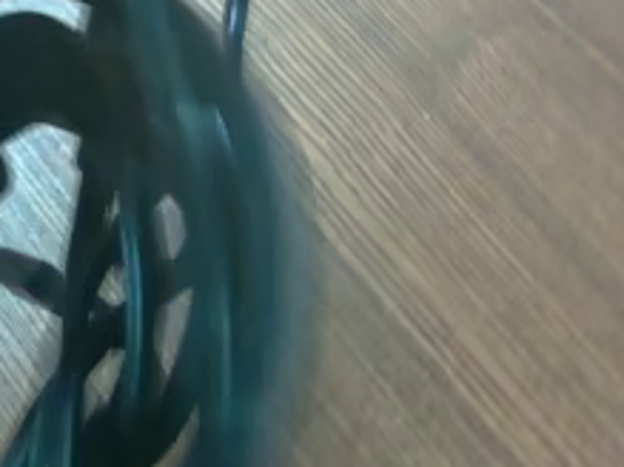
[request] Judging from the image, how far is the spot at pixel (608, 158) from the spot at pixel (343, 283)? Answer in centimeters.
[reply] 9.2 centimetres
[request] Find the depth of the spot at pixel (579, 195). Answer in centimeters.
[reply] 30.1 centimetres
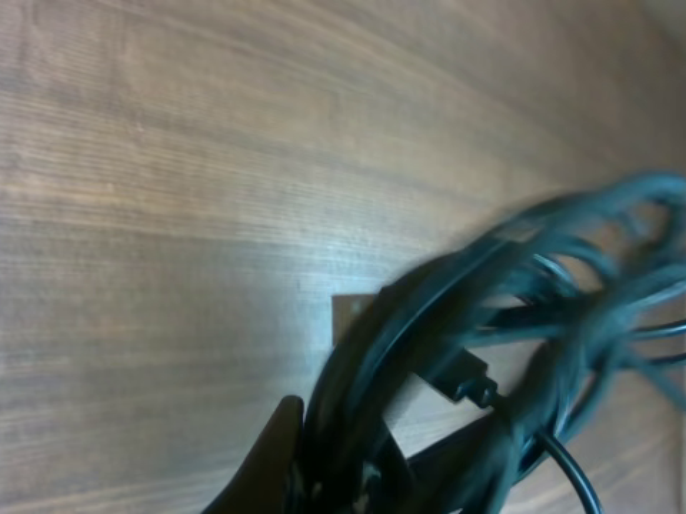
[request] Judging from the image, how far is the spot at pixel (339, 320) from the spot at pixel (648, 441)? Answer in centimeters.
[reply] 60.9 centimetres
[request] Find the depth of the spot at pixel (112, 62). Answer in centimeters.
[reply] 21.2 centimetres
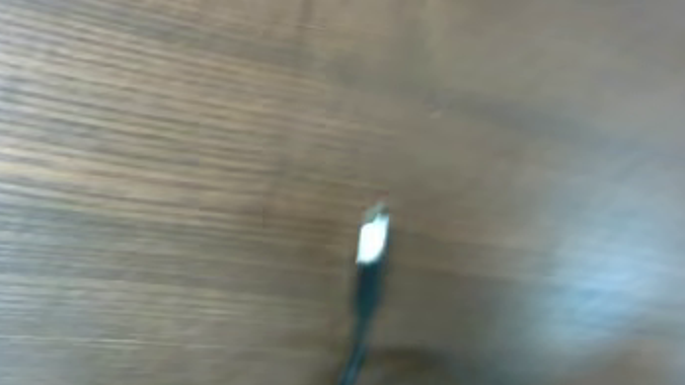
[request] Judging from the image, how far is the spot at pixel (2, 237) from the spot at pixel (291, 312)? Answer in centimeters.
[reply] 8.3 centimetres
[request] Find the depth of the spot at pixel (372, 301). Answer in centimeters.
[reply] 20.5 centimetres
